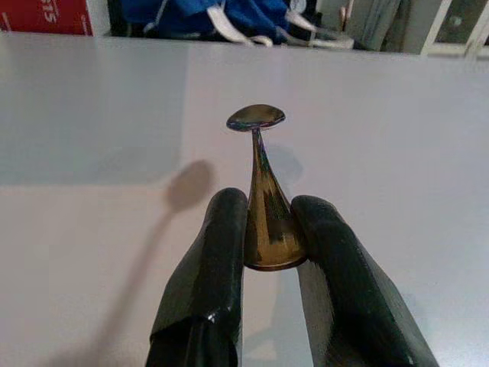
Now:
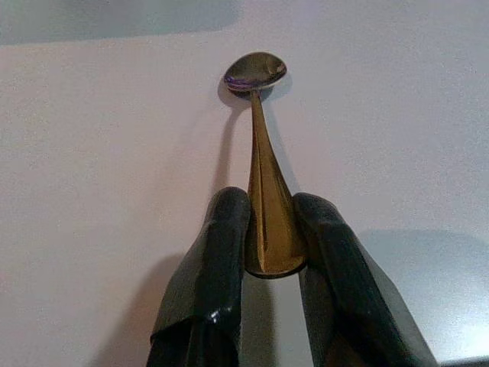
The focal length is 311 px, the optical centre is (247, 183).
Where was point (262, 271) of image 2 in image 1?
on the gripper
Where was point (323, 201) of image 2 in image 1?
on the gripper
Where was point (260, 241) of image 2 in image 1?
moved
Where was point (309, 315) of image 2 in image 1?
on the gripper
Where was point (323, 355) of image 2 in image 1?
on the gripper
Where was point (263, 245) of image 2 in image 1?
moved
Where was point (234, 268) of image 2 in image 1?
on the gripper
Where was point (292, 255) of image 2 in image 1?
on the gripper
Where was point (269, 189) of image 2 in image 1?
moved
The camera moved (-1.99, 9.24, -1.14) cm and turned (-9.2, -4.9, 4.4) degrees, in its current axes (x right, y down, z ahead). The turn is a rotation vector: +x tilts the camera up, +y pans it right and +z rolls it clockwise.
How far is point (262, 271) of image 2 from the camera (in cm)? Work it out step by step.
In image 1: it moves with the camera, so can't triangulate
Estimated depth: about 8.5 cm
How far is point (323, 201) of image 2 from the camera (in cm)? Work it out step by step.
In image 1: it moves with the camera, so can't triangulate
Estimated depth: about 9.8 cm
